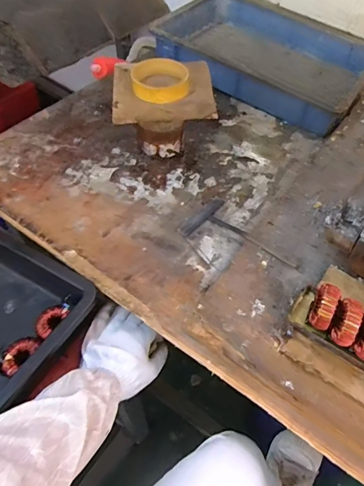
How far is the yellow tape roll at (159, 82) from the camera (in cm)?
60.5
